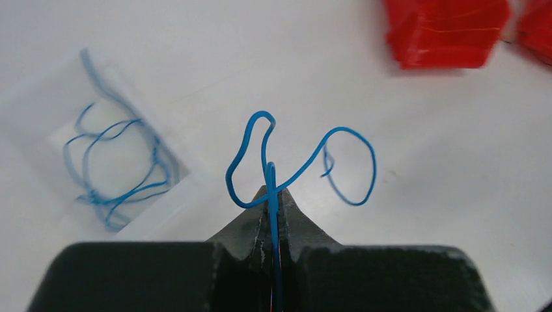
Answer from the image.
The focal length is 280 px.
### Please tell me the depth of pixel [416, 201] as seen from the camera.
Roughly 35.6 centimetres from the viewpoint.

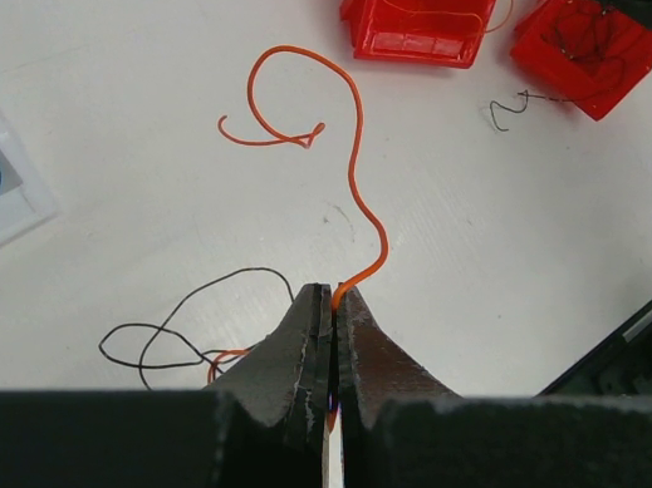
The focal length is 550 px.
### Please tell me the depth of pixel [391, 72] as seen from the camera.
Roughly 51.4 centimetres from the viewpoint.

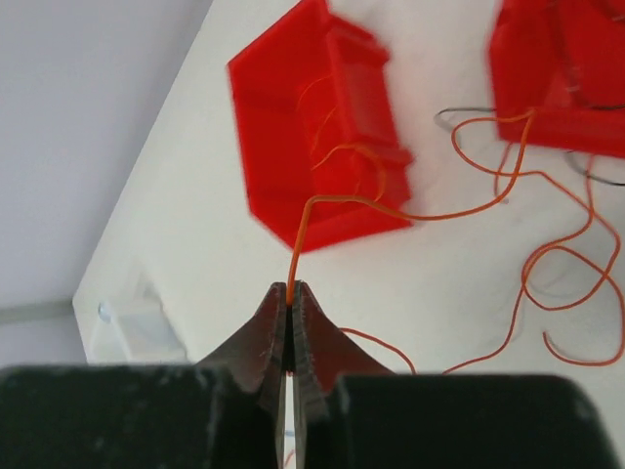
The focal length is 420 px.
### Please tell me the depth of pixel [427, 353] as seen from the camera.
Roughly 33.7 centimetres from the viewpoint.

